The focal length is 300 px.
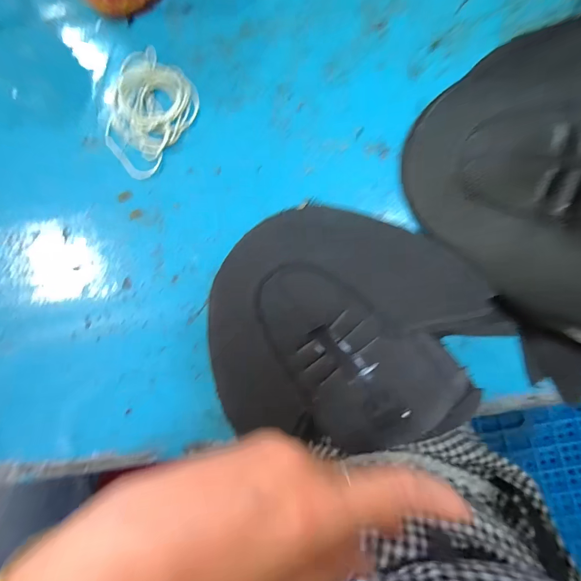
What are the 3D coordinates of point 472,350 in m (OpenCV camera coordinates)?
(0.149, 0.049, 0.247)

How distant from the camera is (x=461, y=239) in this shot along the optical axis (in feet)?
0.775

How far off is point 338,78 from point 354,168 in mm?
82

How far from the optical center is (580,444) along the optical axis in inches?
24.58

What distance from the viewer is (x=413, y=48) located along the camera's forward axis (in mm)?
262

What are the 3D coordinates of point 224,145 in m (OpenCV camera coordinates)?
(-0.060, -0.133, 0.276)

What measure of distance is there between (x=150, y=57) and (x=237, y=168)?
0.133 meters

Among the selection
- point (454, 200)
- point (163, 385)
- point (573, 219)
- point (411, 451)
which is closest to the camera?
point (573, 219)

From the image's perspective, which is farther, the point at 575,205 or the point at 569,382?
the point at 569,382

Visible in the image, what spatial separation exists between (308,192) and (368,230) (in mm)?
69

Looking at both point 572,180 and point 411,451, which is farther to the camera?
point 411,451

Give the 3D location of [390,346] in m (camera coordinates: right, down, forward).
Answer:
(0.071, 0.040, 0.215)

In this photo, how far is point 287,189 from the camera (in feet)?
0.884

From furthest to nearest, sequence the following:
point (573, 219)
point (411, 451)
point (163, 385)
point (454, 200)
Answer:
point (411, 451) → point (163, 385) → point (454, 200) → point (573, 219)

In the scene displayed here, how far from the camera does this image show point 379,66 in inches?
10.45

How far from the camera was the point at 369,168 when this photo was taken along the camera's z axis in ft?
0.863

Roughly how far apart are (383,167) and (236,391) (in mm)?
224

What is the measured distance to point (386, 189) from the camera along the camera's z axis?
260 millimetres

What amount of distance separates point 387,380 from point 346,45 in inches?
11.35

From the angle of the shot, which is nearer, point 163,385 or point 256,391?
point 256,391

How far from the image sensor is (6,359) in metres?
0.294

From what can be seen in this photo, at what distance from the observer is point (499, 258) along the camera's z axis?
0.223m

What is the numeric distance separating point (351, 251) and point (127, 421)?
0.250 m
